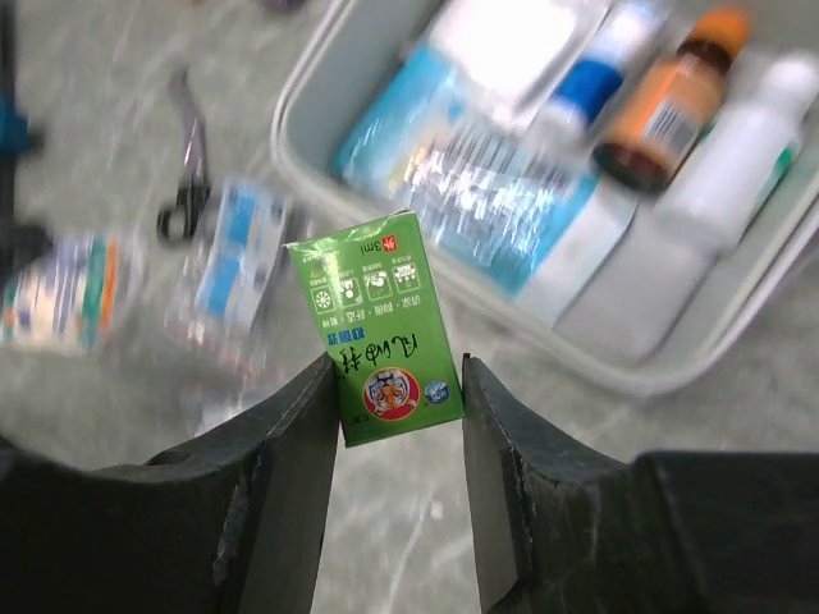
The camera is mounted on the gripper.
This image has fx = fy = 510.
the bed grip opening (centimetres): not in the image
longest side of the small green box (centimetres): 6
